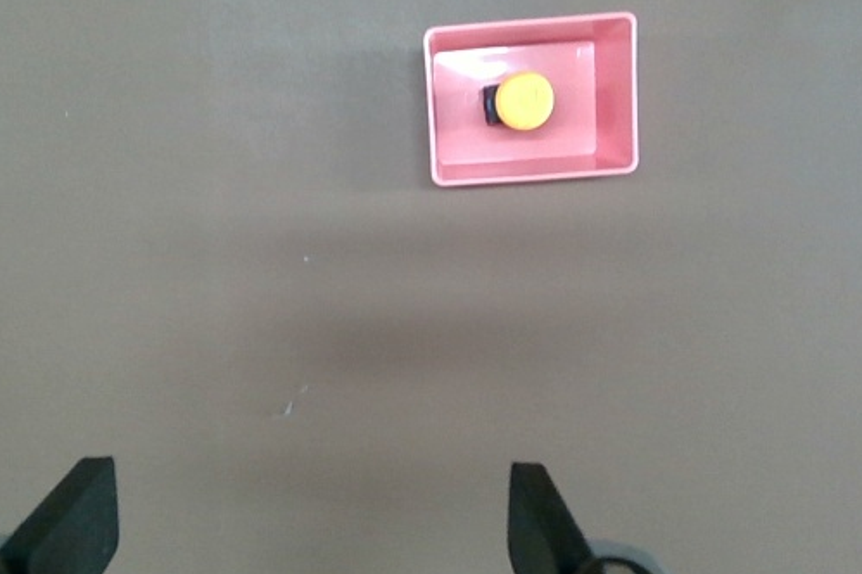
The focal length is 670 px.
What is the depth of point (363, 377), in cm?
57.2
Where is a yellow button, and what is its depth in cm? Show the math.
Position in the image: (526, 95)
Edges: (494, 102), (553, 102)
Size in pixels = 553 − 494 = 59 px
Actual size ≈ 3.9 cm
Depth = focal length × actual size ÷ size in pixels = 670 × 3.9 ÷ 59 = 44.3 cm
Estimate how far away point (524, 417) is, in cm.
57.1
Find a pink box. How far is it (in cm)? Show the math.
Position in the image: (584, 52)
Edges: (429, 105), (636, 93)
Size in pixels = √((636 − 429)² + (105 − 93)²) = 207 px
Actual size ≈ 15.3 cm
Depth = focal length × actual size ÷ size in pixels = 670 × 15.3 ÷ 207 = 49.5 cm
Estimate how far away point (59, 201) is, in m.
0.559
